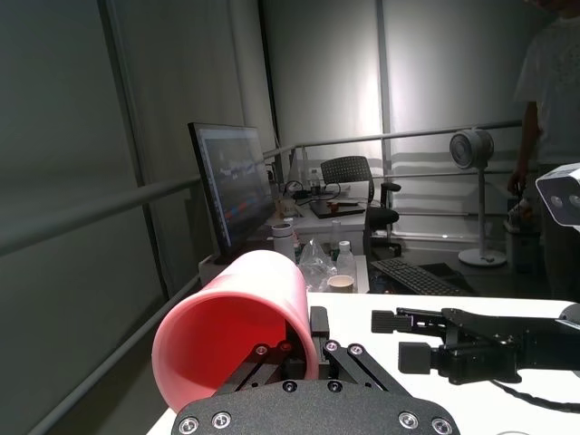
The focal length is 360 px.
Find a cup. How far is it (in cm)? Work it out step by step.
Position in the image: (341, 283)
Endpoints: (328, 284), (353, 284)
Size in pixels = 353 - 328 = 25 px
True size: about 6.9 cm
Distance from the camera = focal length * true size / size in pixels = 360 * 6.9 / 25 = 99.4 cm
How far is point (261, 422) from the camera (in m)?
0.09
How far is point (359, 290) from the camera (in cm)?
109.3
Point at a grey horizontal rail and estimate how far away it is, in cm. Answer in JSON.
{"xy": [34, 230], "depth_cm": 58.6}
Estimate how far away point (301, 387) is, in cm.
10.5
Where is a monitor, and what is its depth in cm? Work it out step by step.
Position in the image: (228, 151)
Endpoints: (222, 125), (249, 234)
Size in pixels = sqrt((249 - 222)^2 + (234 - 125)^2) = 112 px
True size: about 35.8 cm
Distance from the camera = focal length * true size / size in pixels = 360 * 35.8 / 112 = 115.1 cm
